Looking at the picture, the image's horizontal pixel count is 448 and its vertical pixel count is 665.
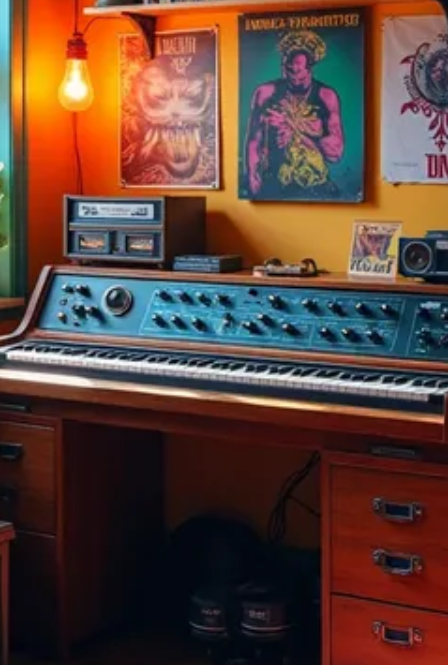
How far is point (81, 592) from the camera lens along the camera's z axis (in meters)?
4.04

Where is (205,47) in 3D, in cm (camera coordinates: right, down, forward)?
(-6, -88, 441)

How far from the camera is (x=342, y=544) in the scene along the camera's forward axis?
3.52 meters

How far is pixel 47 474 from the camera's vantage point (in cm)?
393

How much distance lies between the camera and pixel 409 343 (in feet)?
11.9

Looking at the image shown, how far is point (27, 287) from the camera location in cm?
447

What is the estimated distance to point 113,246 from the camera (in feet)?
13.7

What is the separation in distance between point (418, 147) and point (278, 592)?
4.29 feet

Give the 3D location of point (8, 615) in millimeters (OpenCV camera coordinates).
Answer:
(-590, 774, 3918)

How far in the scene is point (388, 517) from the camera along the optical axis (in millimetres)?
3434

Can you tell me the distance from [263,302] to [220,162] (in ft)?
2.29

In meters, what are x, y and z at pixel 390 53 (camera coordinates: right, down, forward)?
(0.48, -0.80, 4.08)

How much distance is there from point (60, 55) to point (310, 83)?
871mm

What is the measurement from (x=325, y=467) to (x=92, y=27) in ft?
6.06

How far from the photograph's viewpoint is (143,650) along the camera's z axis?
4084mm

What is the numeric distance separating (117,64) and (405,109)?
3.35ft

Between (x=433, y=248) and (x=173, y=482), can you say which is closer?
(x=433, y=248)

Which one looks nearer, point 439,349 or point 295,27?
point 439,349

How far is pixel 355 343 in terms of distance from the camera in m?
3.70

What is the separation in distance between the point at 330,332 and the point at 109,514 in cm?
92

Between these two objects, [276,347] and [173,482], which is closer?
[276,347]
